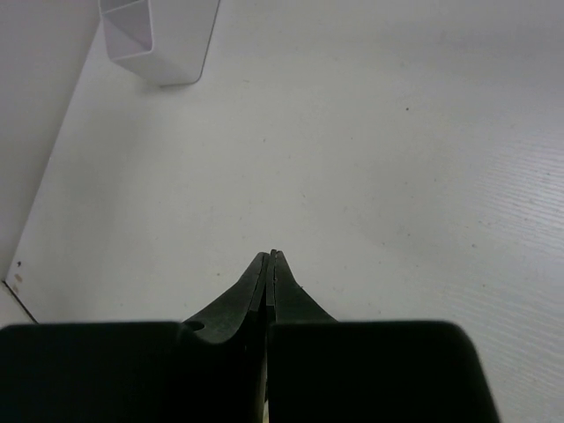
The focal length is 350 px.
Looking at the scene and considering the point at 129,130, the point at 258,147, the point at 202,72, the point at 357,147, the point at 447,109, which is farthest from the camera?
the point at 129,130

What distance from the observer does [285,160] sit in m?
0.344

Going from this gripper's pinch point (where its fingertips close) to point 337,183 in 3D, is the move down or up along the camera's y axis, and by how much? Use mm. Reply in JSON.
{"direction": "up", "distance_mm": 46}

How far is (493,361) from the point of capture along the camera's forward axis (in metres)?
0.227

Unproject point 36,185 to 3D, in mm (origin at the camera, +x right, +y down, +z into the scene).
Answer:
(-446, -51, 621)

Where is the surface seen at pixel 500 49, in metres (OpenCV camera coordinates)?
(0.164, -0.124, 0.259)

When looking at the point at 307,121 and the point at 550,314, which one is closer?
the point at 550,314

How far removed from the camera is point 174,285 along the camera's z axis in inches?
15.53

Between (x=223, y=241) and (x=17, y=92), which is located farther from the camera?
(x=17, y=92)

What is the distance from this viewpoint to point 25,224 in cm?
62.7

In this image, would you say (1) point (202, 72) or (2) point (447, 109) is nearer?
(2) point (447, 109)

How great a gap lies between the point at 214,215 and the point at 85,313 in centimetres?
25.8

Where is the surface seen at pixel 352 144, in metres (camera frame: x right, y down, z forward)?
(0.061, -0.061, 0.309)

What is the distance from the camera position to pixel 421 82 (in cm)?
28.6

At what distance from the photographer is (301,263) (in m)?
0.315

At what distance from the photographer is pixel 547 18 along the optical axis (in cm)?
24.7

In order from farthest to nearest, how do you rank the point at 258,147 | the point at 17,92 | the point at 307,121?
1. the point at 17,92
2. the point at 258,147
3. the point at 307,121

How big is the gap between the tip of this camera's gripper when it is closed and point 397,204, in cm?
16.4

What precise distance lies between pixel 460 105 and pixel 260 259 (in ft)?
0.728

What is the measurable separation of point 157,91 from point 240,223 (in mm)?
251

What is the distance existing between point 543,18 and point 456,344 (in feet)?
1.031

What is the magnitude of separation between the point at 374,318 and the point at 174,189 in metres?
0.276

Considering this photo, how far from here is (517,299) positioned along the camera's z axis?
227 millimetres

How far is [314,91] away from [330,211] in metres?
0.123

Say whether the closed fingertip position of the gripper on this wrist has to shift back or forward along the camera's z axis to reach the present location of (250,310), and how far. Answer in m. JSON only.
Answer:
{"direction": "back", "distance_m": 0.065}

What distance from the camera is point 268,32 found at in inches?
15.28

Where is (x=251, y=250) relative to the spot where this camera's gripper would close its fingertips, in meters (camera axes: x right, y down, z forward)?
(-0.027, 0.017, 0.197)
